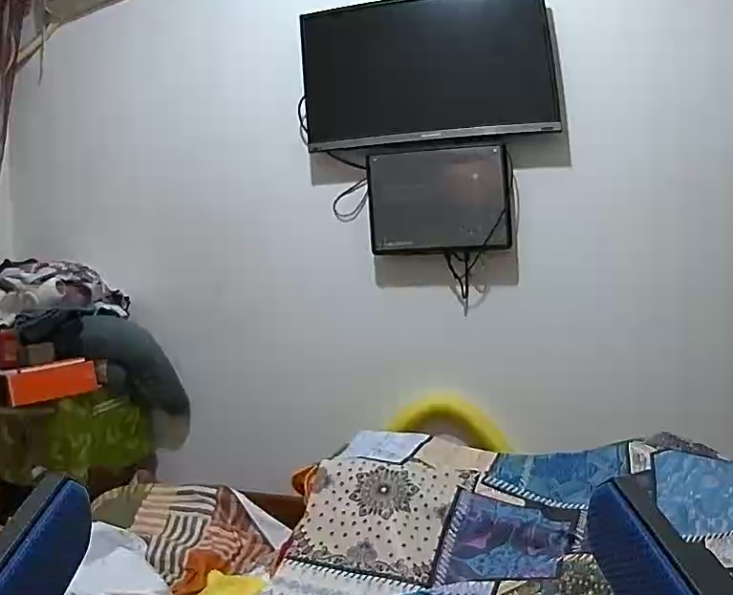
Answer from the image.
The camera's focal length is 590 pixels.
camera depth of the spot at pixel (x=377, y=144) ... 1.65 metres.
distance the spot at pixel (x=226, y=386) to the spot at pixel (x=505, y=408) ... 0.91 metres.
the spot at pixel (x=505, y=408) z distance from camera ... 1.68 metres.
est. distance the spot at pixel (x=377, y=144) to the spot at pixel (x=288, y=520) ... 1.04 metres.
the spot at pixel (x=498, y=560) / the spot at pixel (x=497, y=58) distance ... 1.29 metres.
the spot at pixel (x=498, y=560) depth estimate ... 0.80 metres.
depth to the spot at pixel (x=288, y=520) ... 1.21 metres.
